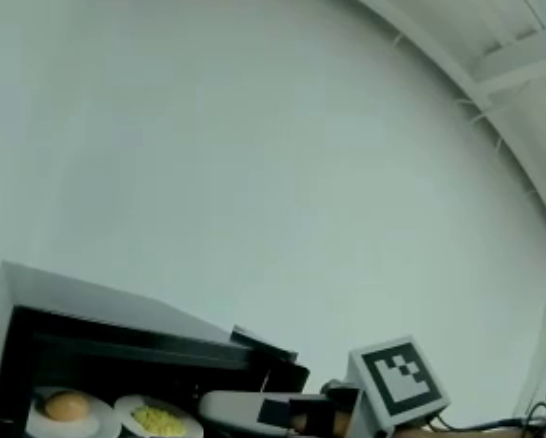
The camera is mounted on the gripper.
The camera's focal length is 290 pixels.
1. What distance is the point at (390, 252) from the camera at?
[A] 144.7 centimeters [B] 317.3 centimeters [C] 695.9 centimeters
[A] 144.7 centimeters
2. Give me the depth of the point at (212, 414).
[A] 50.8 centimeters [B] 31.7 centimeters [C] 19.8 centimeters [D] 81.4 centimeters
[C] 19.8 centimeters
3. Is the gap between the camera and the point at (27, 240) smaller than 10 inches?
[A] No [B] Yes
[A] No
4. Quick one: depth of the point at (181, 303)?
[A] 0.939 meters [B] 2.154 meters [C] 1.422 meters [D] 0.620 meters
[A] 0.939 meters
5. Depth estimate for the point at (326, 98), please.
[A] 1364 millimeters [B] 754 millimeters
[A] 1364 millimeters
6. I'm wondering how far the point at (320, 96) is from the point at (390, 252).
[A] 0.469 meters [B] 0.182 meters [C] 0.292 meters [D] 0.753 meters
[D] 0.753 meters
